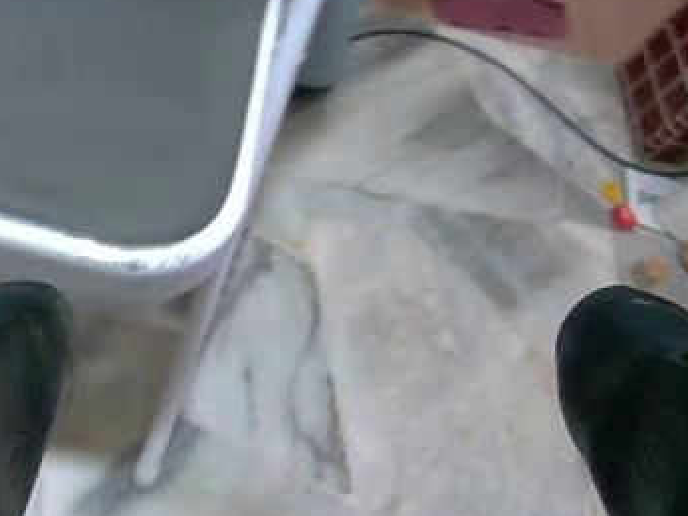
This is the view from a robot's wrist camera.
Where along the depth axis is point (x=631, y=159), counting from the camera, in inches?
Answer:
46.1
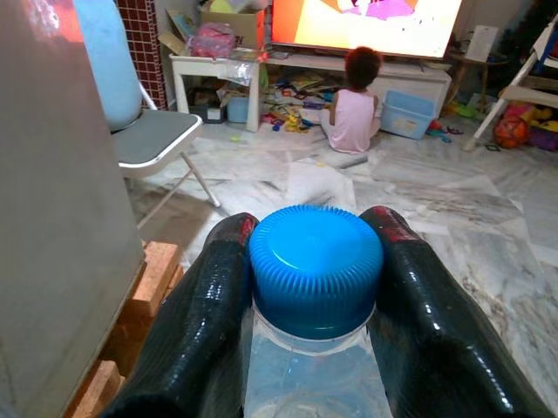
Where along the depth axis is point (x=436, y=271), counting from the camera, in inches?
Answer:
2.7
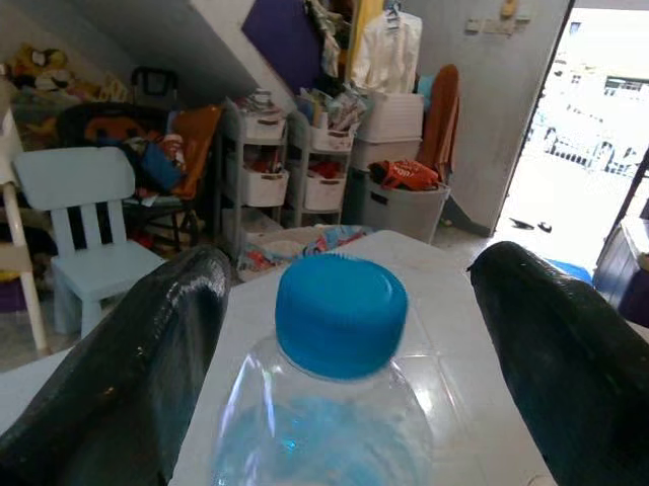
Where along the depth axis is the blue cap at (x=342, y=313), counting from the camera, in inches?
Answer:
3.0
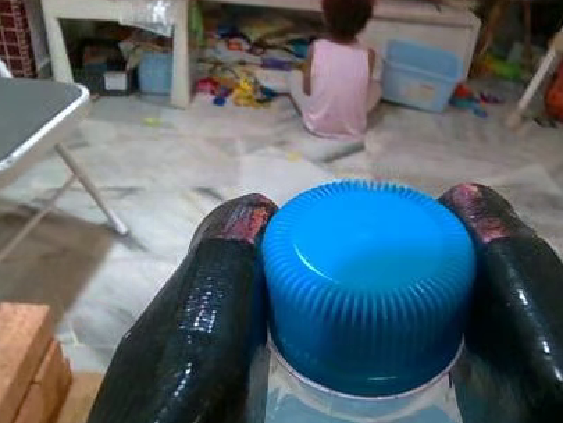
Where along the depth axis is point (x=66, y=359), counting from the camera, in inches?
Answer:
41.8
